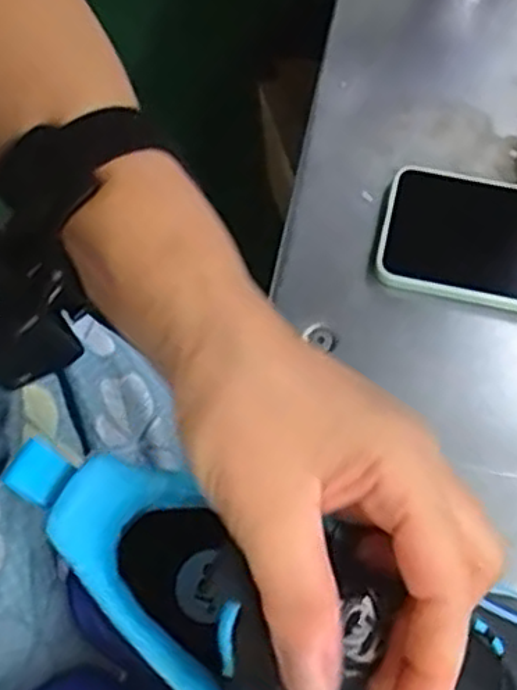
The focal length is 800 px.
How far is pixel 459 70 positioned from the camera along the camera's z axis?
0.490 metres

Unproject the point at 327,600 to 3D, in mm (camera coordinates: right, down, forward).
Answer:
(20, 69, 233)

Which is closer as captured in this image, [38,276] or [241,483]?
[241,483]

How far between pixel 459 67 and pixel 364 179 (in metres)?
0.116

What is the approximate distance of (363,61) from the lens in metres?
0.491

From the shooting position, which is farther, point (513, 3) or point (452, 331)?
point (513, 3)

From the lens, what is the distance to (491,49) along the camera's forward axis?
19.66 inches

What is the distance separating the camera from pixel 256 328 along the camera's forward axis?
250 mm

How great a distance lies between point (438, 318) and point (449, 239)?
0.044 m

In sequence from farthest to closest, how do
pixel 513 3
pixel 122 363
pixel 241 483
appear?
pixel 513 3
pixel 122 363
pixel 241 483

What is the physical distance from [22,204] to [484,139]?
289mm

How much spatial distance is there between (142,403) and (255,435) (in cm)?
19.6

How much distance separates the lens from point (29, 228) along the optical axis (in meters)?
0.292

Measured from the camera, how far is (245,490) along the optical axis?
0.761ft

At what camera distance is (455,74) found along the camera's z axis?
487 millimetres

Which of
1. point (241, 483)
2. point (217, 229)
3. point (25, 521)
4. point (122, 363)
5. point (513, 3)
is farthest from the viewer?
point (513, 3)

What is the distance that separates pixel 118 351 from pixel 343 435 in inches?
8.18

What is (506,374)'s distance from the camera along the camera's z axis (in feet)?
1.378

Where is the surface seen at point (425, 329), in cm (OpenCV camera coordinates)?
(9.1, -0.8, 43.1)

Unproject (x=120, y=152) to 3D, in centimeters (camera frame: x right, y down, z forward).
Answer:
(-4.7, -6.7, 27.5)

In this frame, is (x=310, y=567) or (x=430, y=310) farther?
(x=430, y=310)

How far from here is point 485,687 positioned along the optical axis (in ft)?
0.939

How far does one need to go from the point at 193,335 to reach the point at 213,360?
0.42 inches
